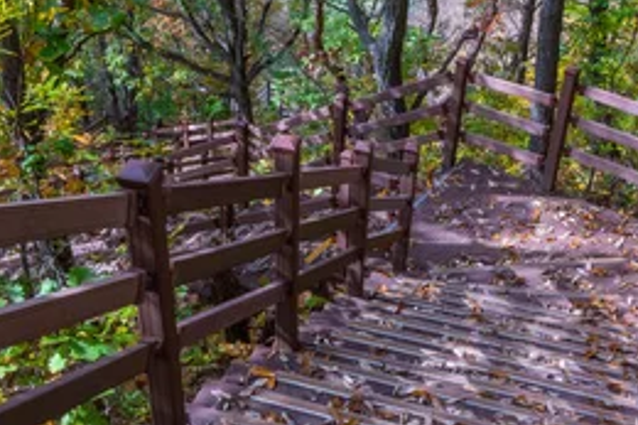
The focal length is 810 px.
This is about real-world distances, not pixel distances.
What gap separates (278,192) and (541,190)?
725 cm

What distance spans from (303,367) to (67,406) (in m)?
2.27

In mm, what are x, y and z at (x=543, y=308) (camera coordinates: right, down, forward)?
(2049, 898, 7663)

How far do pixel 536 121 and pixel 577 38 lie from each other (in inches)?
250

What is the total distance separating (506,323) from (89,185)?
3752 mm

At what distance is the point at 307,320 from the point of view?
20.8 ft

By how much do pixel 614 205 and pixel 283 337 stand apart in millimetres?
11178

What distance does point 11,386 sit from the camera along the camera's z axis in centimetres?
536

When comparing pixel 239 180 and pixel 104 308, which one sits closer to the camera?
pixel 104 308

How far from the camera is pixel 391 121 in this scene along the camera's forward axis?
407 inches

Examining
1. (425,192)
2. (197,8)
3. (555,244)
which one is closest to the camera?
(555,244)

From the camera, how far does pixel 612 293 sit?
328 inches

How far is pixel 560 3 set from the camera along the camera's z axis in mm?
12492

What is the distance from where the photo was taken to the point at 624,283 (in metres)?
8.51

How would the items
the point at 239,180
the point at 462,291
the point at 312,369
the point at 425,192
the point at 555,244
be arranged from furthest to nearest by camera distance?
the point at 425,192
the point at 555,244
the point at 462,291
the point at 312,369
the point at 239,180

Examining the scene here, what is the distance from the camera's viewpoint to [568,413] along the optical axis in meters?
4.89

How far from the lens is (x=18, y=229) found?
8.20 feet

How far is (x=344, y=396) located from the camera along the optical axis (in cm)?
451

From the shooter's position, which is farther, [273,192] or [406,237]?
[406,237]

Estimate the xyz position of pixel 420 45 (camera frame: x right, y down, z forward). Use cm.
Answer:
(225, -374, 1919)

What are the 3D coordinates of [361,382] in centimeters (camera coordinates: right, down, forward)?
(25, 103, 488)

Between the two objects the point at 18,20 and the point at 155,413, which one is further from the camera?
the point at 18,20

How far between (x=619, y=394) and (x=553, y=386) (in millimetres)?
457
